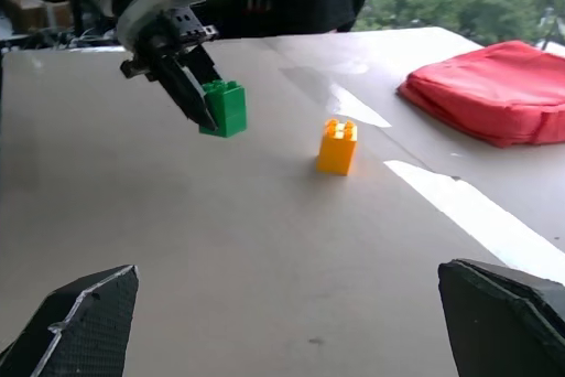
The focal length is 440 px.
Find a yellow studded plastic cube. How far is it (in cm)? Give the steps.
Pixel: (338, 146)
Edge pixels: (332, 172), (343, 124)
Size in pixels = sqrt((343 - 332)**2 + (172 - 124)**2) = 49 px
Actual size ~ 4.6 cm
Depth = focal length * actual size / size in pixels = 440 * 4.6 / 49 = 41.3 cm
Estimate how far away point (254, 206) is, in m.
0.364
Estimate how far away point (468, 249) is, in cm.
33.7
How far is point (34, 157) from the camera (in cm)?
39.9
